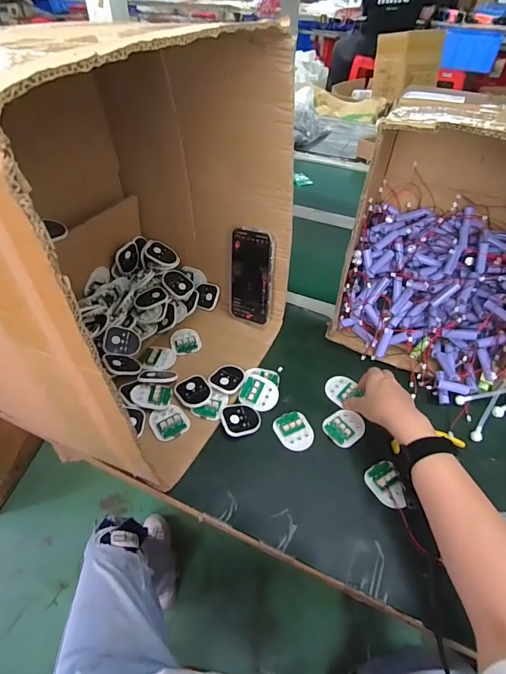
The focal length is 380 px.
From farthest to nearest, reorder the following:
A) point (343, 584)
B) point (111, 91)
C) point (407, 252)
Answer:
point (407, 252), point (111, 91), point (343, 584)

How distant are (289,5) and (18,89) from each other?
111.7cm

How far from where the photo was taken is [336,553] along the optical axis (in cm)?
43.5

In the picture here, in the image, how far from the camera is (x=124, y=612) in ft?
1.940

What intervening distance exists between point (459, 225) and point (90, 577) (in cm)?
88.0

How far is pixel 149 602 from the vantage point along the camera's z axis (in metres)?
0.619

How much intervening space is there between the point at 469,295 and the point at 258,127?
16.07 inches

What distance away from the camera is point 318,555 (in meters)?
0.433

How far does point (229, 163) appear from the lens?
21.59 inches

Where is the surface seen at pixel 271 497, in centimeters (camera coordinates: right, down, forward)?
(2.4, 20.5, 47.8)

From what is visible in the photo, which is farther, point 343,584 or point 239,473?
point 239,473

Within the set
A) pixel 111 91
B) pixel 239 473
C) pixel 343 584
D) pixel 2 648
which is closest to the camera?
pixel 343 584

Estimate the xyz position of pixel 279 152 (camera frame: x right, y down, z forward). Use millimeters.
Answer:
(35, -244, 495)

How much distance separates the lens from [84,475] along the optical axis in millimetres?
1236

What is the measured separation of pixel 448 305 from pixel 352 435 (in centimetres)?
27.0

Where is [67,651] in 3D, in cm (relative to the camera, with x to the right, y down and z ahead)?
(-27.3, 46.3, 55.3)

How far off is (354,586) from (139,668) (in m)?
0.334

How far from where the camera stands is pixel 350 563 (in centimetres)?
42.7

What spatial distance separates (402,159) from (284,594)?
1.057 meters

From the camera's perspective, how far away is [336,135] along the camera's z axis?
4.499 feet

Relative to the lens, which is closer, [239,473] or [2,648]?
[239,473]

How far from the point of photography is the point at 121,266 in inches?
26.17
